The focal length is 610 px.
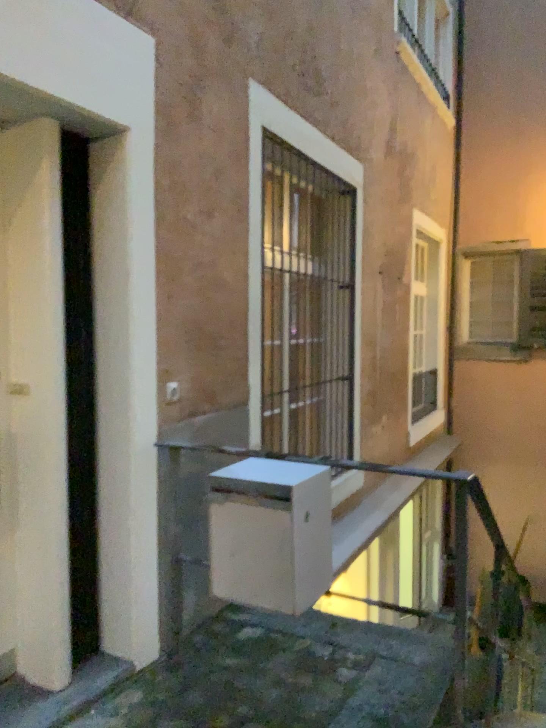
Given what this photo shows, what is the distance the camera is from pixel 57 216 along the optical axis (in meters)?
2.11

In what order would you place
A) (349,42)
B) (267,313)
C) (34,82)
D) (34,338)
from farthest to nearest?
(349,42)
(267,313)
(34,338)
(34,82)

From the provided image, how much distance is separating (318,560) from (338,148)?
311cm

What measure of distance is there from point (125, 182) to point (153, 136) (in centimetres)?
25

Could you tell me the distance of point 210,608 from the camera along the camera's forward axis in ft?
9.22

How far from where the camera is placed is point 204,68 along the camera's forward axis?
2.69 m

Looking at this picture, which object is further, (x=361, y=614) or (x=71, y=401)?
(x=361, y=614)

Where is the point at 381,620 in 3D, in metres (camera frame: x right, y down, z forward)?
(0.51, 1.22, 2.82)

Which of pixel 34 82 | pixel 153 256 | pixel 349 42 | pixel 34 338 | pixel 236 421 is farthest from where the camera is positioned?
pixel 349 42

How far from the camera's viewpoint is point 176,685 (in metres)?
2.24

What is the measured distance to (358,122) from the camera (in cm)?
455

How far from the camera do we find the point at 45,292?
2109mm

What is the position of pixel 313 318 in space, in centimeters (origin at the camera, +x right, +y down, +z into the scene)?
(26, -24, 387)

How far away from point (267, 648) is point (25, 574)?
103 centimetres

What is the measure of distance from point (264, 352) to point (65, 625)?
161 centimetres

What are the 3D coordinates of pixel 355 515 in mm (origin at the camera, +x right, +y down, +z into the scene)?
(598, 1135, 4367)

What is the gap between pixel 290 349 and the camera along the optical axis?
3576 millimetres

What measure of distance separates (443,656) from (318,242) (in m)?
2.48

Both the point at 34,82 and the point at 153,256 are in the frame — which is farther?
the point at 153,256

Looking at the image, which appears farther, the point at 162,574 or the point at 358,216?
the point at 358,216

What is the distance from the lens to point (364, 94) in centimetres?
467

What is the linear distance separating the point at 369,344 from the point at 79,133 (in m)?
3.11

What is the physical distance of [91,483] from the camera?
2371mm
